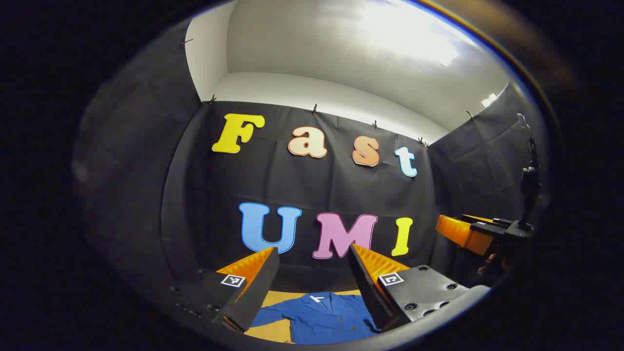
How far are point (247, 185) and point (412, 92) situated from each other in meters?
2.842

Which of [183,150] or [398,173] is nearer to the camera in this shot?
[183,150]

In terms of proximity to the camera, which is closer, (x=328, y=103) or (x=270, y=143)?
(x=270, y=143)

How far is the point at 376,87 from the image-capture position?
6.488 ft

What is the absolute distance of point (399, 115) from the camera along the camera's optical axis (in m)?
2.005

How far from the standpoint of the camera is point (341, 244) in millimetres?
755

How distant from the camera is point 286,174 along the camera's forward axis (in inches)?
32.59

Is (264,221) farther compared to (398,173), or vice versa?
(398,173)

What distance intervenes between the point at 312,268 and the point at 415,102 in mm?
3085

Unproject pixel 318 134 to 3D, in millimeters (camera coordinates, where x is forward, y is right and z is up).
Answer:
(947, 45, 311)

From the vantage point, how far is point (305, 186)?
82.6cm

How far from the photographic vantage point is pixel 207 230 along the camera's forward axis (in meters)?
0.681

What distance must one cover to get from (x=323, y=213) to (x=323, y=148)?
42.6 cm

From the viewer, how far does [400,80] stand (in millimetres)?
1665

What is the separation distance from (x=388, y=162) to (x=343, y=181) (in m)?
0.394

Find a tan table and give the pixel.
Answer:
(273, 331)

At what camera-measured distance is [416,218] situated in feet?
2.844

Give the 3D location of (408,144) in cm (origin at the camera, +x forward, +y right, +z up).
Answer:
(110.0, 82.1, 32.7)

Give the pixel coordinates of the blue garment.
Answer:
(321,316)
